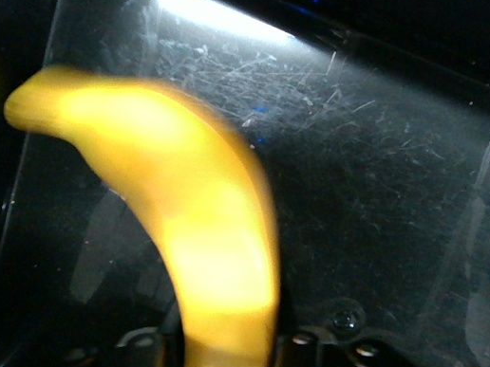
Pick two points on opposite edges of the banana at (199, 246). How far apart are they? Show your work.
Physical size ≈ 12.0 cm
Opposite edges: (90, 73), (268, 356)
Size in the image = √((268 − 90)² + (356 − 73)²) = 334 px
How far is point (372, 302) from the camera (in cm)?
15.5
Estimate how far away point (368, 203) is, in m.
0.14
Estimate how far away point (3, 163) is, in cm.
14.1
